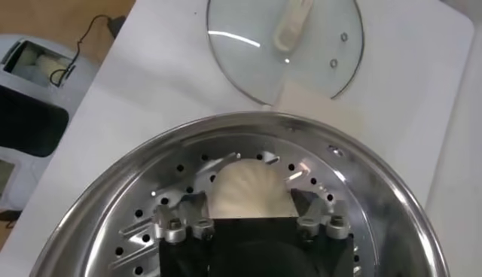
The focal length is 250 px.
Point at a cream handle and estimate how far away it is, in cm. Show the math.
Location: (292, 22)
Edge pixels: (281, 19), (302, 28)
Apparent size = √((302 - 281)² + (28 - 19)²) = 23 px
Actual size ≈ 3.8 cm
Distance from the camera = focal length × actual size / apparent size = 250 × 3.8 / 23 = 41.3 cm
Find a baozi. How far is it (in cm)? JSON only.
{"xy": [248, 184], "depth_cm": 22.6}
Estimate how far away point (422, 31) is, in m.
0.474
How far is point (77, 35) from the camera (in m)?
1.056
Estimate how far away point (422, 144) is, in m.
0.450
